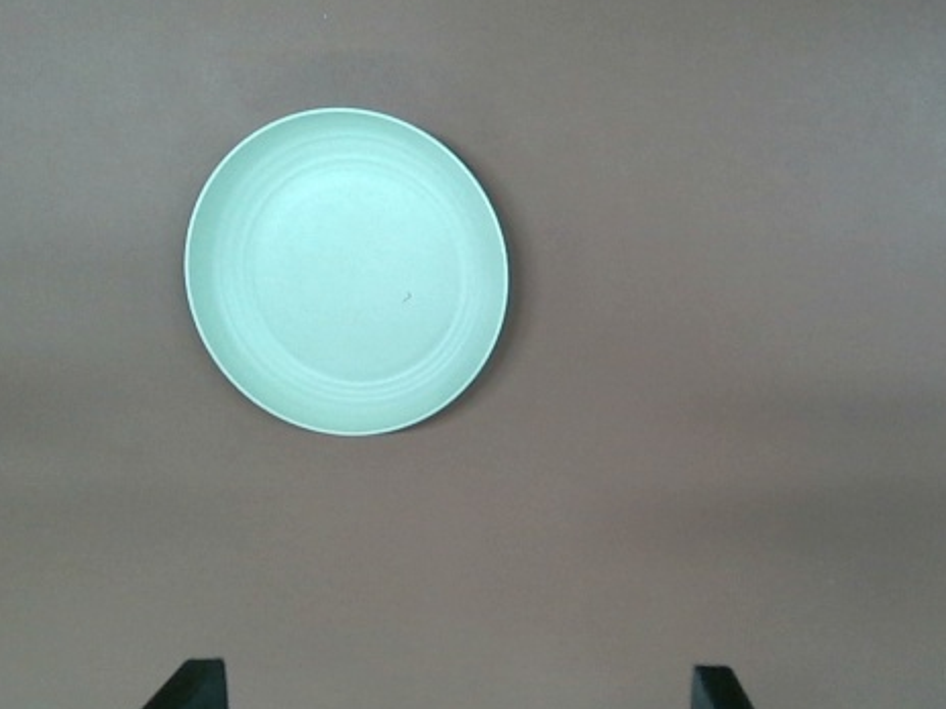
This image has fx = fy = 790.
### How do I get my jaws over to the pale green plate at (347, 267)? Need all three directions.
Left: 10.8 cm, up: 10.3 cm and forward: 41.6 cm

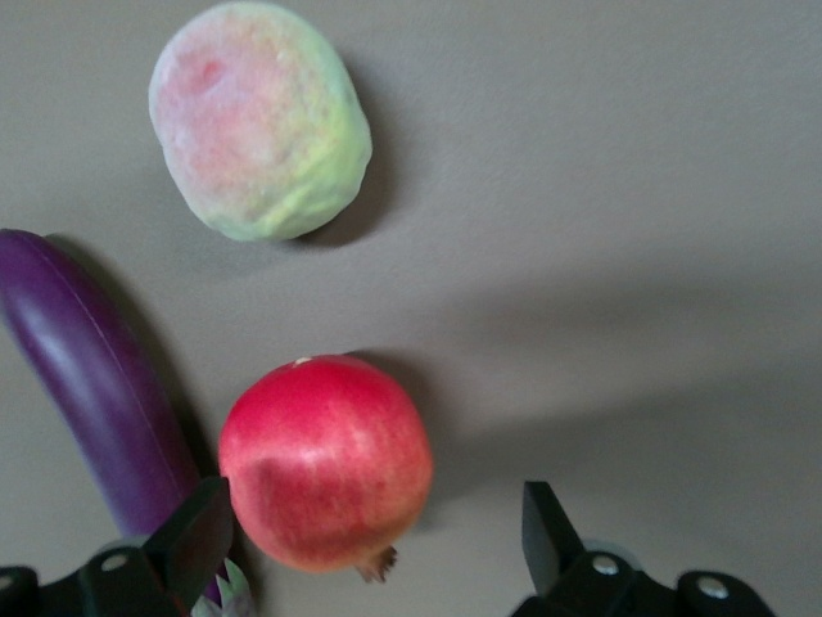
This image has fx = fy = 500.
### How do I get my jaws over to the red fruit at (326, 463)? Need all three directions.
Left: 1.6 cm, up: 1.3 cm and back: 0.8 cm

